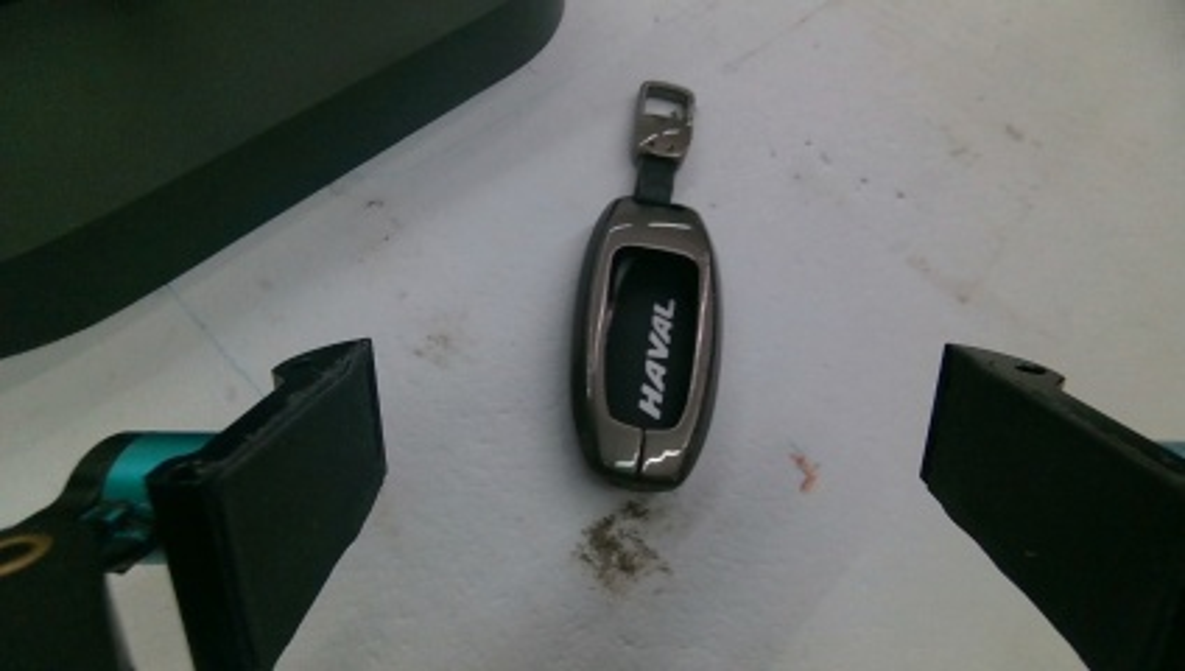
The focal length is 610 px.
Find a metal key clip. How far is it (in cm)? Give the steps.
Location: (660, 132)
Opposite edges: (635, 123), (691, 123)
Size in the image = 691 - 635 = 56 px
Physical size ~ 2.0 cm
Depth = focal length * physical size / size in the image = 610 * 2.0 / 56 = 21.8 cm
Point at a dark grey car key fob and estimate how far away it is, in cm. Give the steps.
Location: (646, 300)
Opposite edges: (579, 285), (716, 285)
Size in the image = 716 - 579 = 137 px
Physical size ~ 3.9 cm
Depth = focal length * physical size / size in the image = 610 * 3.9 / 137 = 17.4 cm
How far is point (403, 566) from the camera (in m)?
0.145
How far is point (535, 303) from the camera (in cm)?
18.4
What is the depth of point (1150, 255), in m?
0.229
